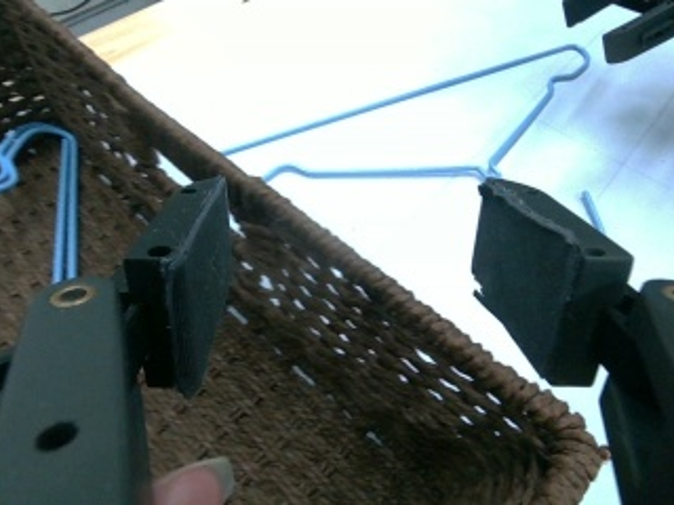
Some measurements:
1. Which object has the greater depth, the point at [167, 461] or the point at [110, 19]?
the point at [110, 19]
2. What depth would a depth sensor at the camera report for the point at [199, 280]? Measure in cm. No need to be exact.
approx. 9 centimetres
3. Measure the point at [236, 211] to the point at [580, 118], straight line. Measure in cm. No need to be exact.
approx. 34 centimetres
